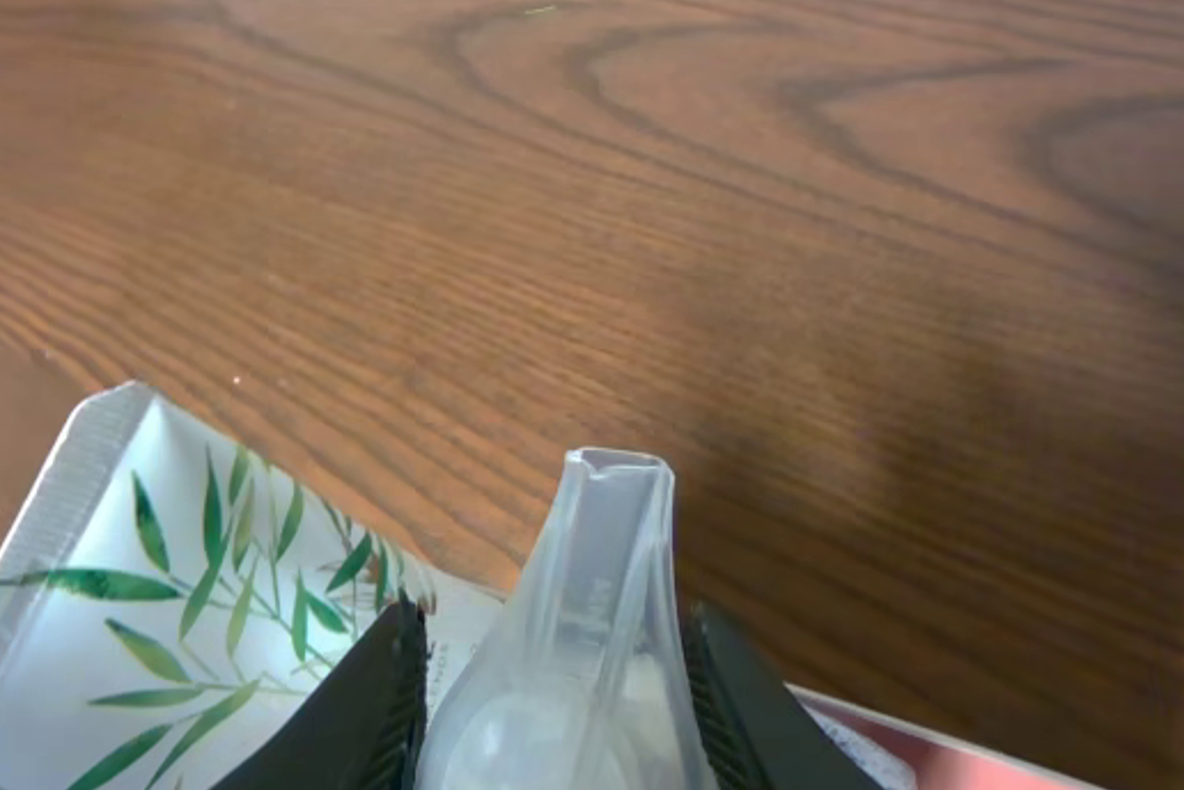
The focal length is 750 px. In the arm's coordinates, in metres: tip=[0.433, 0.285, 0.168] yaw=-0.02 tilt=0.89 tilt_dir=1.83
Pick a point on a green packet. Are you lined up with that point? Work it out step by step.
Green packet: pixel (187, 586)
Where the gripper would land, going straight down: (553, 665)
Gap right in the image ≈ -0.062 m
Gap up in the image ≈ 0.013 m
Image right, in the arm's axes = (cos(yaw), sin(yaw)) = (cos(-0.02), sin(-0.02)) = (1.000, -0.020)
Image up, in the arm's axes = (-sin(yaw), cos(yaw)) = (0.020, 1.000)
Move = gap right × image right + gap up × image up = -0.062 × (1.000, -0.020) + 0.013 × (0.020, 1.000) = (-0.062, 0.014) m
Target = tip + move = (0.433, 0.285) + (-0.062, 0.014) = (0.371, 0.299) m
Distance to move = √((-0.062)² + 0.014²) = 0.064 m
Lined up (within 0.02 m)? 0.064 ≥ 0.02, so no
